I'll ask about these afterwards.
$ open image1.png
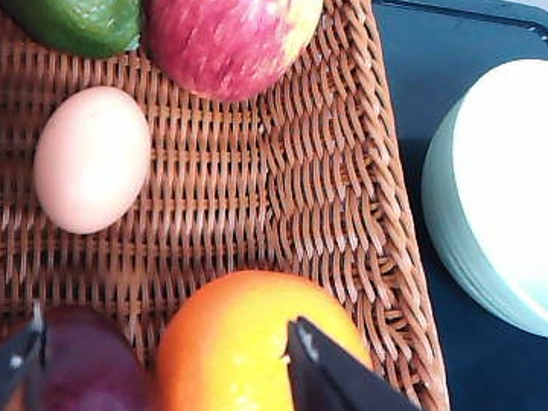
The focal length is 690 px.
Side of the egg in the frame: left.
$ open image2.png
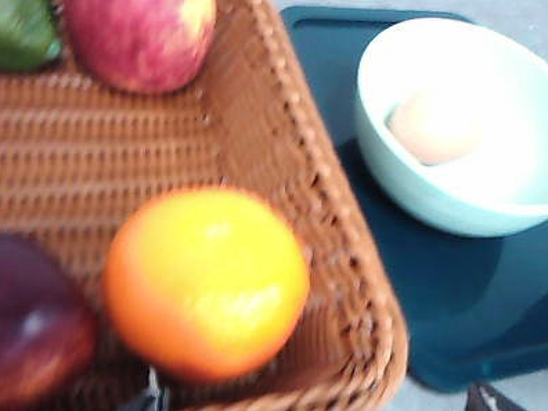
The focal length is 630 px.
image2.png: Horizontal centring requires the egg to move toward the left.
